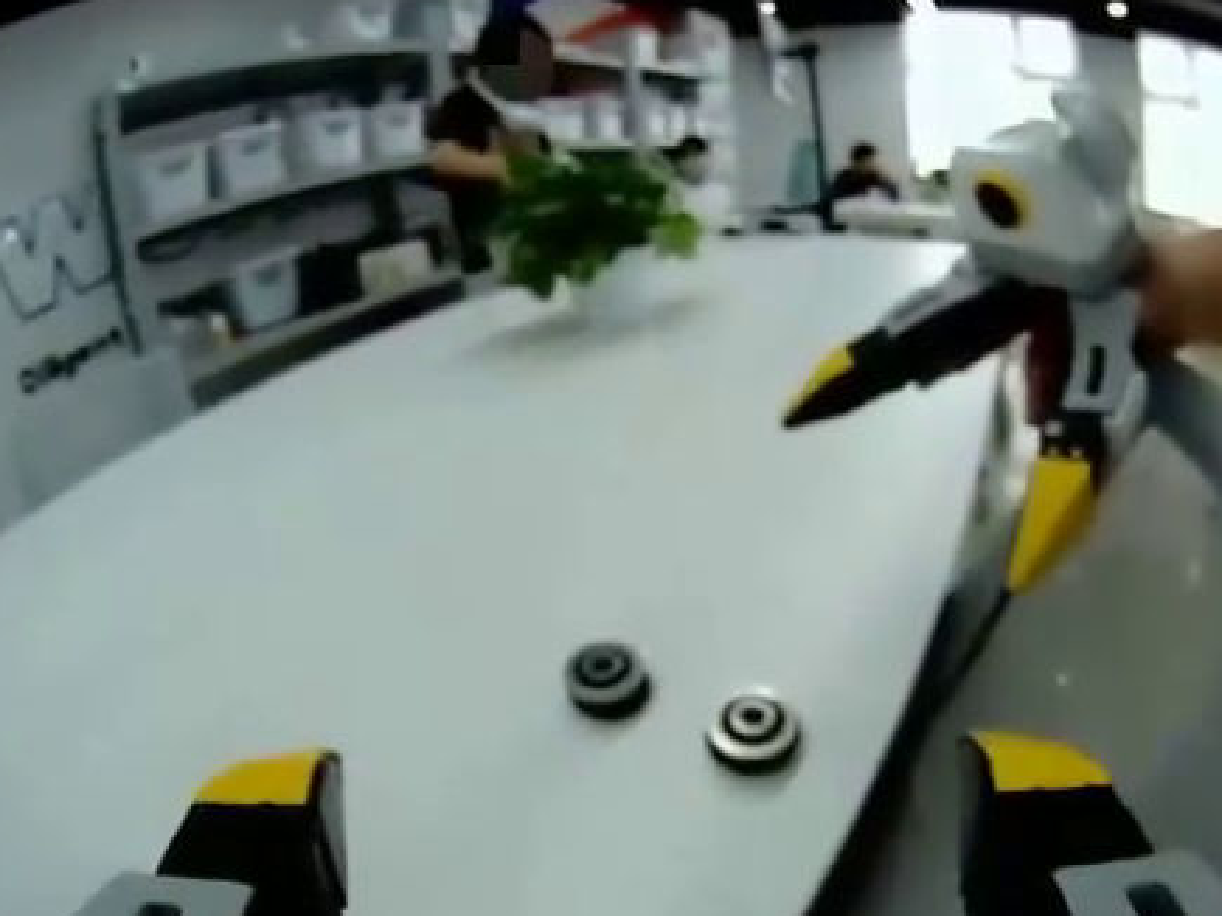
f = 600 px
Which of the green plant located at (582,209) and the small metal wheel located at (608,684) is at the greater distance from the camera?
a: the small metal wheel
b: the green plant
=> b
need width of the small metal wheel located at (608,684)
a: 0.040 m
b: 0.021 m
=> a
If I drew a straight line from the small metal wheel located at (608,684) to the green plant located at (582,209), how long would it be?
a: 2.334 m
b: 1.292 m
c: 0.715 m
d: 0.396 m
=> c
